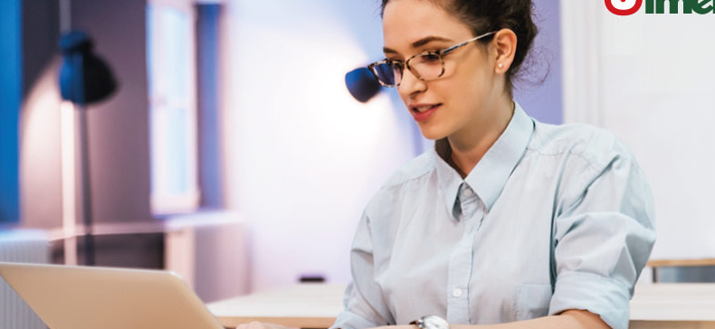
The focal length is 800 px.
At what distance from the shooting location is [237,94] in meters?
5.87

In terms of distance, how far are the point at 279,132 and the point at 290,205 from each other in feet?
1.74

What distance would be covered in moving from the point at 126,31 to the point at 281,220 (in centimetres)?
172

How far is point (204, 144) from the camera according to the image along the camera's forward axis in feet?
19.5

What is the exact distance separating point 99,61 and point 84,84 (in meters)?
0.15

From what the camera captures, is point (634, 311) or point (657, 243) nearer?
point (634, 311)

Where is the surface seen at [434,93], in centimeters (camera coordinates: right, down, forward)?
(12, -11, 128)

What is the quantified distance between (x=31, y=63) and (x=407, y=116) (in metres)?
2.34

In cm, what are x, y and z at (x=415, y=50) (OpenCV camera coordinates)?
(9, -18, 129)

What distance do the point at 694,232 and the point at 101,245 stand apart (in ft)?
10.5

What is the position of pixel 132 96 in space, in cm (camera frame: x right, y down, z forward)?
(-139, -42, 492)

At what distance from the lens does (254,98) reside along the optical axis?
5.81 meters

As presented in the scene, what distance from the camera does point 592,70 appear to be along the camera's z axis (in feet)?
13.8

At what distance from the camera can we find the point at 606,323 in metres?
1.12

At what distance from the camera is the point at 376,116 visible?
5411 mm

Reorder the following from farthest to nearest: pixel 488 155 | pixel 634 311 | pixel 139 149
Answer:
pixel 139 149
pixel 634 311
pixel 488 155

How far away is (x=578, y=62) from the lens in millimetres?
4213

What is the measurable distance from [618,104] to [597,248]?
319 cm

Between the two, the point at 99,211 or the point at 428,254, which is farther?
the point at 99,211

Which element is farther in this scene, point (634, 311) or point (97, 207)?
point (97, 207)

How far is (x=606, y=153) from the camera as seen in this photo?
128cm

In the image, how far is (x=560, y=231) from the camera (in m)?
1.24

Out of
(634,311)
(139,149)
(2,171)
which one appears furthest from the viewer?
(139,149)
